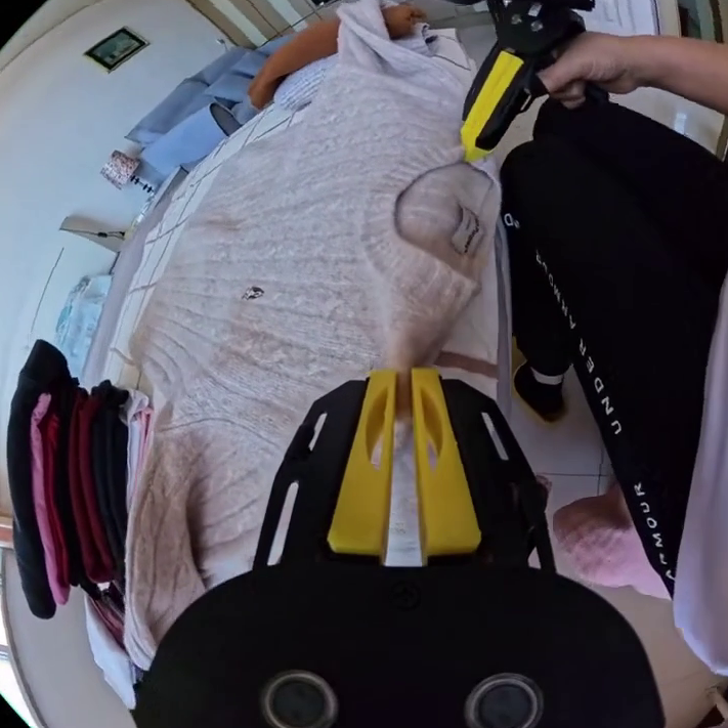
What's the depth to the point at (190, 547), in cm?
25.2 centimetres
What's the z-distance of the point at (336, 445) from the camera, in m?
0.087 metres
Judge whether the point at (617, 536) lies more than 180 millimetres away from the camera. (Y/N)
Y
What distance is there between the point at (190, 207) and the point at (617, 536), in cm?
122.0 centimetres
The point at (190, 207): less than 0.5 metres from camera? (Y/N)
N
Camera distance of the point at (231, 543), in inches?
9.2 inches
